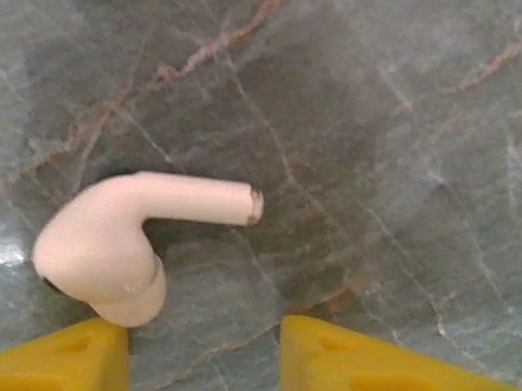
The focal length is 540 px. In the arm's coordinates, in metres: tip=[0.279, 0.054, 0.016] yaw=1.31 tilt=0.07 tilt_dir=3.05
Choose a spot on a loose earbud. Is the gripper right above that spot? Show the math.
Loose earbud: pixel (129, 246)
Going straight down, the gripper lands at: (205, 333)
Gap right in the image ≈ -0.011 m
Gap up in the image ≈ 0.024 m
Image right, in the arm's axes = (cos(yaw), sin(yaw)) = (cos(1.31), sin(1.31)) = (0.258, 0.966)
Image up, in the arm's axes = (-sin(yaw), cos(yaw)) = (-0.966, 0.258)
Move = gap right × image right + gap up × image up = -0.011 × (0.258, 0.966) + 0.024 × (-0.966, 0.258) = (-0.026, -0.004) m
New position = tip + move = (0.279, 0.054) + (-0.026, -0.004) = (0.253, 0.050) m
Length of the move = √((-0.026)² + (-0.004)²) = 0.026 m
Lined up (within 0.02 m)? 0.026 ≥ 0.02, so no
